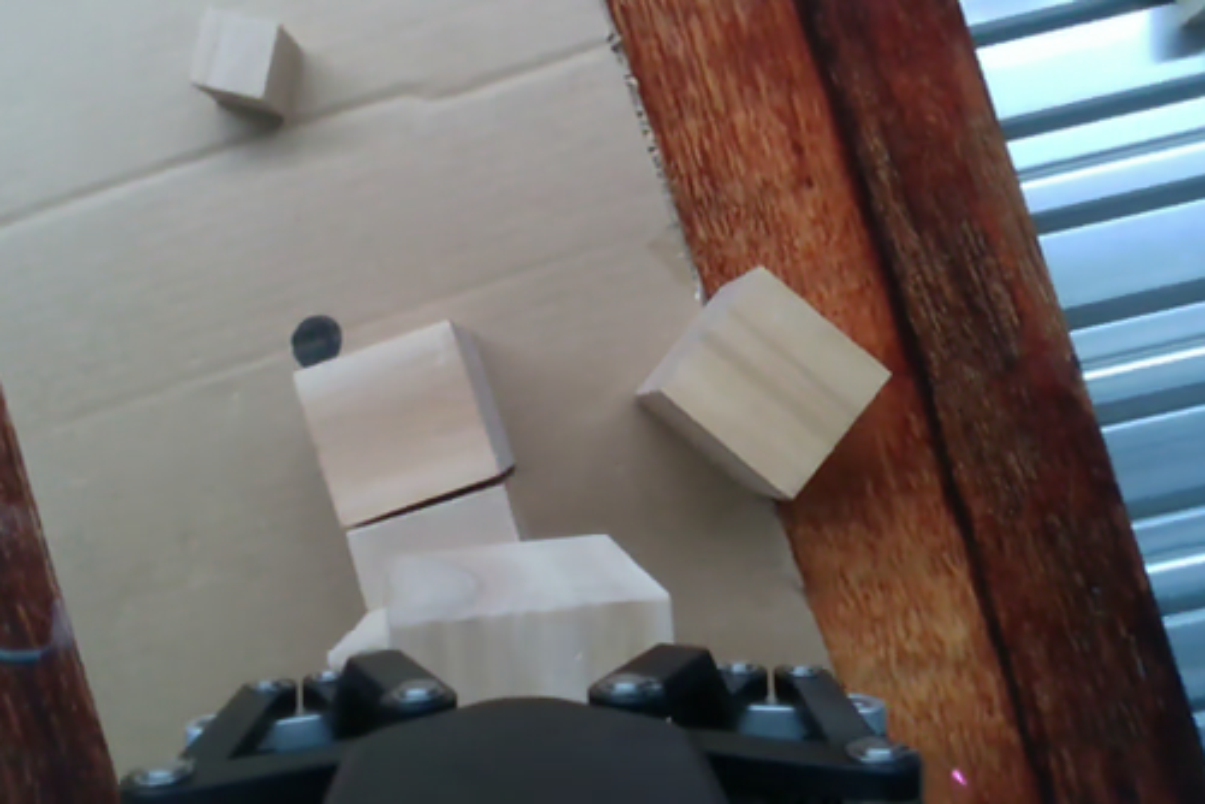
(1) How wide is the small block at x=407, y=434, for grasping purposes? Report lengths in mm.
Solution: 64 mm
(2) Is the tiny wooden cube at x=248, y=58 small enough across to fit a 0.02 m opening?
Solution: No
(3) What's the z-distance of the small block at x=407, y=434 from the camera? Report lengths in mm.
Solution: 383 mm
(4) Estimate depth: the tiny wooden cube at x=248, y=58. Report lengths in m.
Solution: 0.420 m
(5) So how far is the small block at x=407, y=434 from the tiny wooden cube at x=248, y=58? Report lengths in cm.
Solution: 16.1 cm
